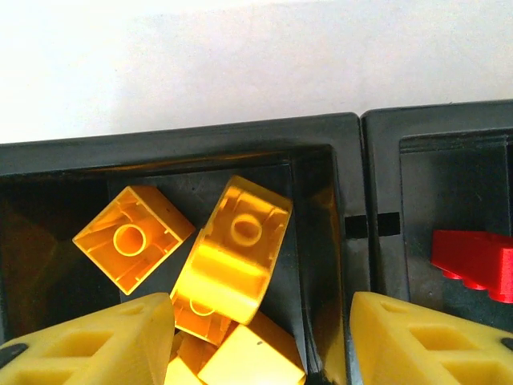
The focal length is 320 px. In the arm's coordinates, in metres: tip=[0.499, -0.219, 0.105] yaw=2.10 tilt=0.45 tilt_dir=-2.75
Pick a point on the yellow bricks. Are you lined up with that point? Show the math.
Yellow bricks: at (232, 257)
Spot straight below the gripper: (256, 279)
Offset right in the image ≈ -0.009 m
Offset up in the image ≈ 0.009 m
Image right, in the arm's axes = (cos(yaw), sin(yaw)) = (cos(2.10), sin(2.10)) = (-0.505, 0.863)
Image up, in the arm's axes = (-sin(yaw), cos(yaw)) = (-0.863, -0.505)
Move = offset right * image right + offset up * image up = -0.009 * (-0.505, 0.863) + 0.009 * (-0.863, -0.505) = (-0.003, -0.012) m
Target = tip + move = (0.499, -0.219) + (-0.003, -0.012) = (0.496, -0.231) m
Distance to move = sqrt((-0.003)^2 + (-0.012)^2) = 0.012 m
Lined up (within 0.02 m)? 0.012 < 0.02, so yes
